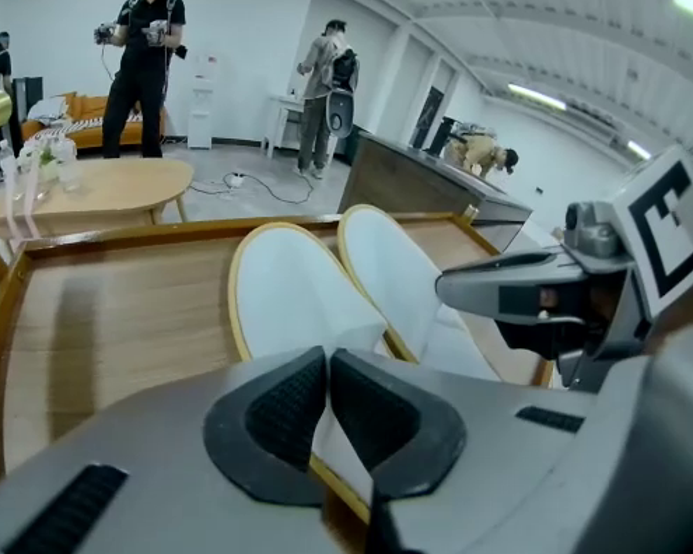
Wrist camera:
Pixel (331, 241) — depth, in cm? around 23.3 centimeters
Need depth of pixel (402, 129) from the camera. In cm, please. around 355.3 centimeters
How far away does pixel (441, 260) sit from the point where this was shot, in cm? around 29.9 centimeters
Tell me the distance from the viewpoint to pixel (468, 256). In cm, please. around 34.0 centimeters
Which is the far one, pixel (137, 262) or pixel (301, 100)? pixel (301, 100)
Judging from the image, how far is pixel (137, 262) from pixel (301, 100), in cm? around 281.0 centimeters
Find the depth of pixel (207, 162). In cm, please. around 169.2 centimeters
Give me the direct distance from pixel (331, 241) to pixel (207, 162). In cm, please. around 230.0 centimeters
